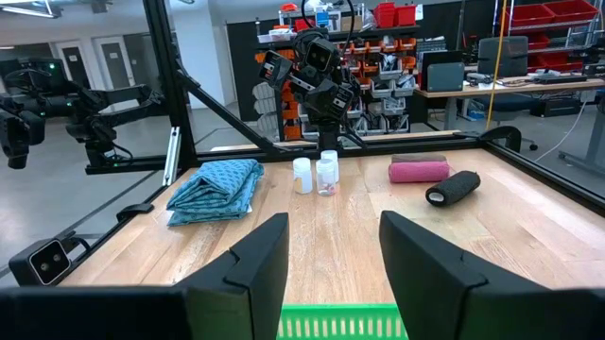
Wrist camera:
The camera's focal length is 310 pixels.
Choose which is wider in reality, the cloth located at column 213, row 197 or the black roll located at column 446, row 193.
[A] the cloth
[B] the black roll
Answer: A
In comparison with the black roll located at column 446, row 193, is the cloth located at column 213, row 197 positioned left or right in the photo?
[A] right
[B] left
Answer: B
